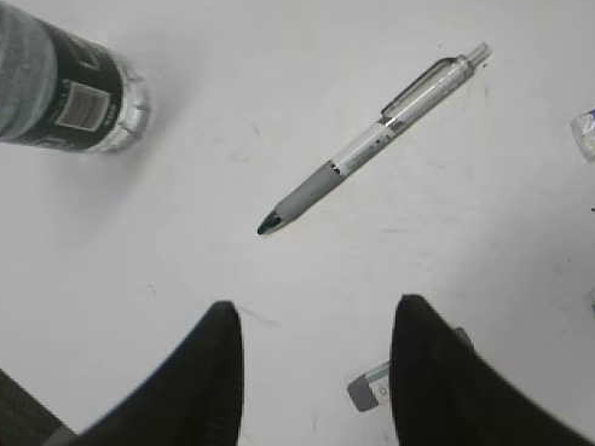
**Looking through the gripper camera, what's the vertical distance between the gripper's aim line and the grey eraser at (364,388), in millimeters? Positive means up.**
-122

**The grey eraser at (364,388) is on the left or the right of the end effector?**
right

**How much more forward travel do the fingers need to be level with the grey eraser at (364,388), in millimeters?**
131

